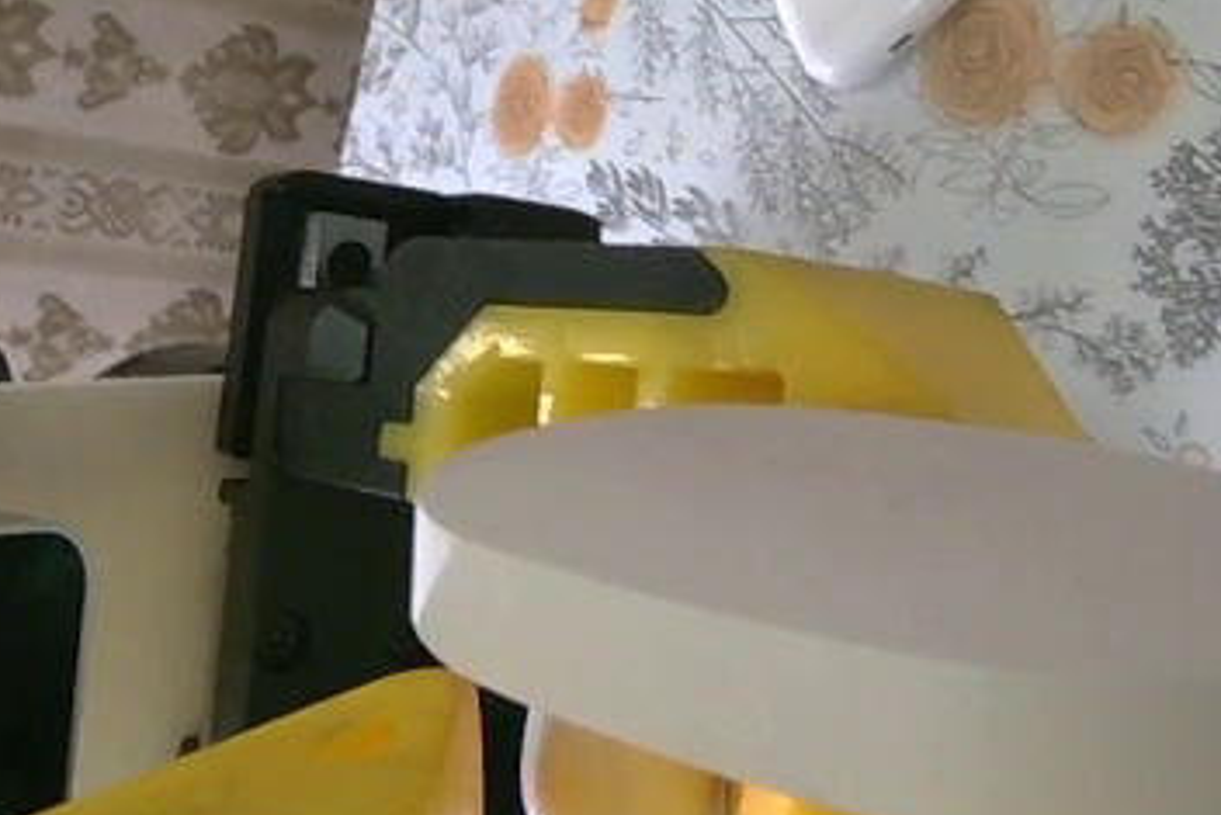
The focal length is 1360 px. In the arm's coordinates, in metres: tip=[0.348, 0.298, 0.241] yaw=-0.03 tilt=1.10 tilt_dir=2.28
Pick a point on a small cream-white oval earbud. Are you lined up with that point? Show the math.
Small cream-white oval earbud: pixel (619, 806)
Spot straight below the gripper: (610, 729)
Offset right in the image ≈ -0.001 m
Offset up in the image ≈ -0.005 m
Image right, in the arm's axes = (cos(yaw), sin(yaw)) = (cos(-0.03), sin(-0.03)) = (1.000, -0.030)
Image up, in the arm's axes = (-sin(yaw), cos(yaw)) = (0.030, 1.000)
Move = offset right × image right + offset up × image up = -0.001 × (1.000, -0.030) + (-0.005) × (0.030, 1.000) = (-0.001, -0.005) m
Target = tip + move = (0.348, 0.298) + (-0.001, -0.005) = (0.347, 0.293) m
Distance to move = √((-0.001)² + (-0.005)²) = 0.005 m
Lined up (within 0.02 m)? 0.005 < 0.02, so yes
